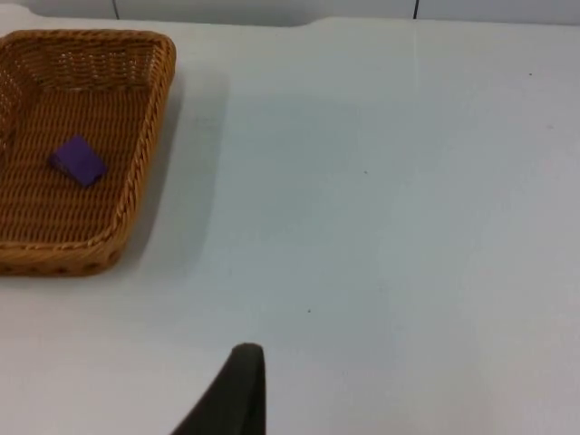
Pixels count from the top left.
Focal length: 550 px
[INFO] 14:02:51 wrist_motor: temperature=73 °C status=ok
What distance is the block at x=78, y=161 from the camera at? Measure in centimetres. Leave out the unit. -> 51.6
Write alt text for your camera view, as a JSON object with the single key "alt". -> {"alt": "A brown woven basket holding a small purple block on a white table, with a dark gripper tip at the bottom edge."}
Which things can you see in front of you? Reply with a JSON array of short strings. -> ["brown woven basket", "purple block", "white tabletop", "black gripper finger"]
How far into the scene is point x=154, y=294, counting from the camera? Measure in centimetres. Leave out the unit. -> 45.4
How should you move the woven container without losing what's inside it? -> Keep it level and move slowly
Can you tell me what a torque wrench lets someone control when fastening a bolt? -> How tightly it is turned
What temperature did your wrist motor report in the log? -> The wrist motor reported a temperature of 73 °C.
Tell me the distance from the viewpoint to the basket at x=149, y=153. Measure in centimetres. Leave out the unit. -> 49.9
